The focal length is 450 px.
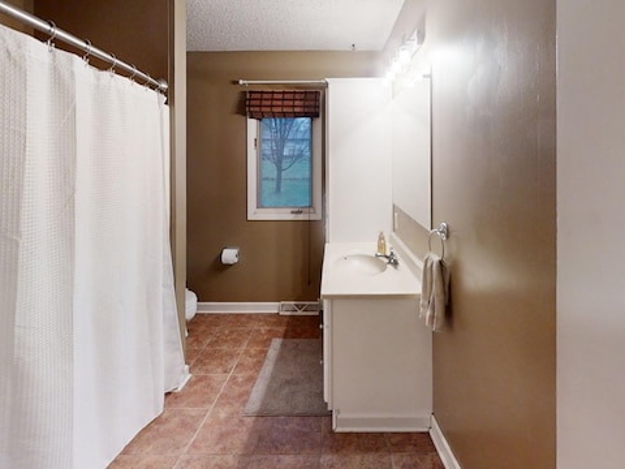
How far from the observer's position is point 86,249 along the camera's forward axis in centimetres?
172

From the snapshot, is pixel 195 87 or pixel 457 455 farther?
pixel 195 87

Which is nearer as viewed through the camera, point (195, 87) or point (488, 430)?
point (488, 430)

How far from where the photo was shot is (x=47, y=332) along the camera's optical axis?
4.82 ft

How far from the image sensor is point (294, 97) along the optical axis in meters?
4.07

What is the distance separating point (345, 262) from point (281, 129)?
5.74 feet

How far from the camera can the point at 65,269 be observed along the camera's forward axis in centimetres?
156

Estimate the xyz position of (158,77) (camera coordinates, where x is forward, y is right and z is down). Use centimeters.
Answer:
(260, -88, -90)

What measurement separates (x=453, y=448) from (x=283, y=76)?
3.40 meters

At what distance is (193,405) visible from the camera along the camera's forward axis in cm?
247

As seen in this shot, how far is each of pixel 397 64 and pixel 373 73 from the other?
1242 millimetres

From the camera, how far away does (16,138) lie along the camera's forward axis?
135cm

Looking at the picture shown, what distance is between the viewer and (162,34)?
2.57 metres

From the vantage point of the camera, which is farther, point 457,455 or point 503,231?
point 457,455

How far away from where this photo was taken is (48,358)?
1.47 metres

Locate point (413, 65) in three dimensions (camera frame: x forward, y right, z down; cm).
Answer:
(250, 57, -95)

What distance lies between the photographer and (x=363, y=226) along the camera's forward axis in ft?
11.7

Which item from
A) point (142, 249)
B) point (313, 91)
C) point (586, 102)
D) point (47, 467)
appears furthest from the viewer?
point (313, 91)

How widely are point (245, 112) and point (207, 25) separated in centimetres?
86

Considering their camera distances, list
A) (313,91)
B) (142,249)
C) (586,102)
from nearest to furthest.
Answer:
1. (586,102)
2. (142,249)
3. (313,91)

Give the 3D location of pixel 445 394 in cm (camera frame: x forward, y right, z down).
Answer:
(188, 57, 68)

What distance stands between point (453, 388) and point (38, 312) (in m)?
1.50

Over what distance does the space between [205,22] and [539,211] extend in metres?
3.19
